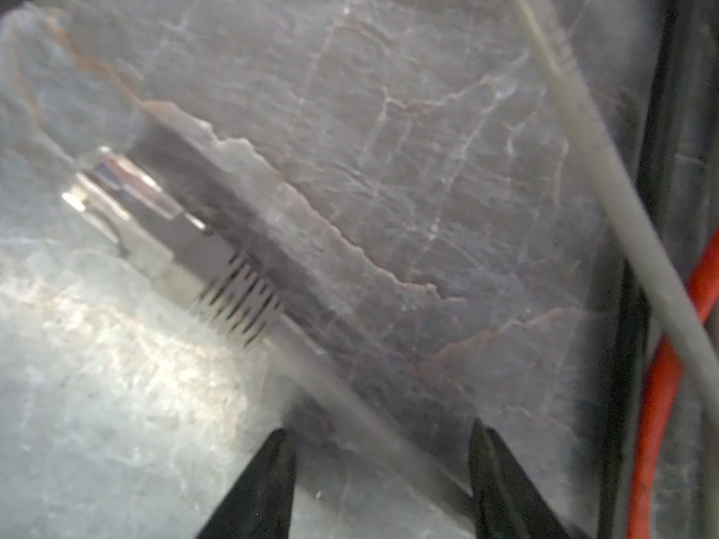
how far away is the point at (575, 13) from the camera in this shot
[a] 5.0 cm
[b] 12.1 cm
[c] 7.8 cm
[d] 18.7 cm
c
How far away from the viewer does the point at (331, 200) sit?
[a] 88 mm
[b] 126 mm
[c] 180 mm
a
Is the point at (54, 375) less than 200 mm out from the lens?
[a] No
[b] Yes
b
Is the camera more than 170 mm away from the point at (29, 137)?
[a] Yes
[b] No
b
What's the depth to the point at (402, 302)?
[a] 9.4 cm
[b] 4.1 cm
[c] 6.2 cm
a
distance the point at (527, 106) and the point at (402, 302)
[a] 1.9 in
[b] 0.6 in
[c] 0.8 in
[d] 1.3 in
a
